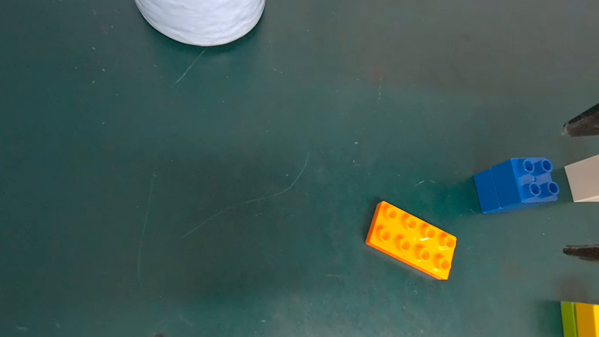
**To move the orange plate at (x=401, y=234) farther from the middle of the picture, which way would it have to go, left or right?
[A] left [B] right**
[B]

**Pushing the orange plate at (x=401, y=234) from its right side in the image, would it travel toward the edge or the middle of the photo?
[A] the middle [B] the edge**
[A]

